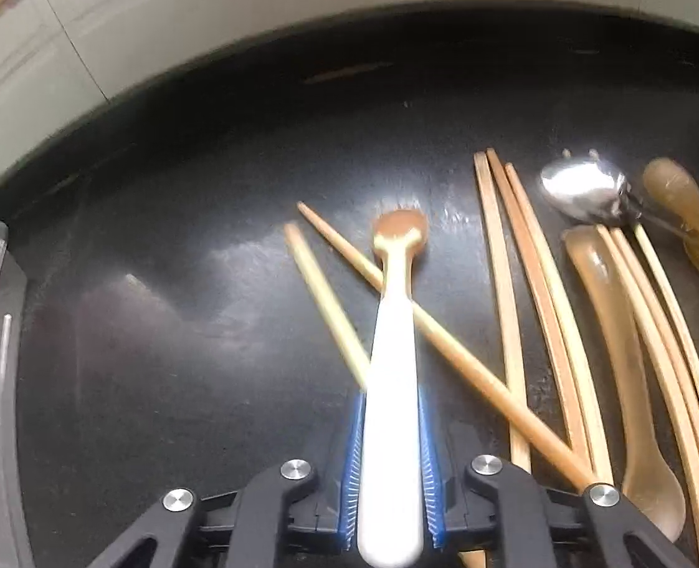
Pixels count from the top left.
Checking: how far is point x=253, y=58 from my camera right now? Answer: approx. 22.2 cm
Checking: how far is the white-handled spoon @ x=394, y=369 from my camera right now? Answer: approx. 12.0 cm
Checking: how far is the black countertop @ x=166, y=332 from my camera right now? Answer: approx. 16.8 cm
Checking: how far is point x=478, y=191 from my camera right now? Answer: approx. 17.4 cm
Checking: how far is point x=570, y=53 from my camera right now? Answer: approx. 22.7 cm
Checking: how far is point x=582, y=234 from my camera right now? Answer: approx. 15.2 cm
